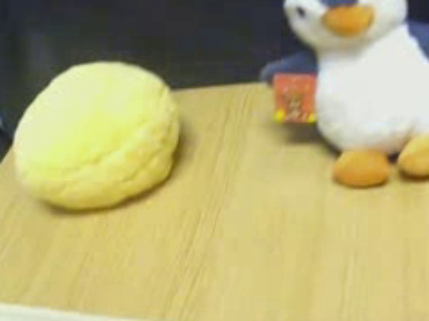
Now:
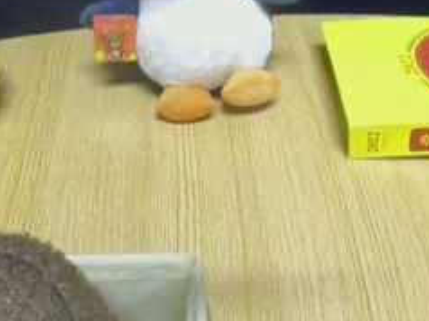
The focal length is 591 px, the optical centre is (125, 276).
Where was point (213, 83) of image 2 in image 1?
[391, 149]
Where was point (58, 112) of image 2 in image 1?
[238, 169]
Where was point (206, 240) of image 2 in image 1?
[368, 313]
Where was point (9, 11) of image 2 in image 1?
[200, 58]
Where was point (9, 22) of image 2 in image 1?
[190, 66]
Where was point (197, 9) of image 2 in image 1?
[375, 73]
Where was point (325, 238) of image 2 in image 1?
out of view
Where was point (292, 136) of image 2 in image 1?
out of view
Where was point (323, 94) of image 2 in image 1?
out of view
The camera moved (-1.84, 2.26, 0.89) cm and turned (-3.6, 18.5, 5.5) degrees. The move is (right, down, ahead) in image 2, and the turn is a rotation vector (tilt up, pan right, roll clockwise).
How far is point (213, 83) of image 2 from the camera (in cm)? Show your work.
Match in image 1: (391, 149)
Lens distortion: too large to triangulate
Depth ≈ 47.7 cm
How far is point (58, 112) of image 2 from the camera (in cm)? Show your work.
Match in image 1: (238, 169)
Lens distortion: too large to triangulate
Depth ≈ 53.2 cm
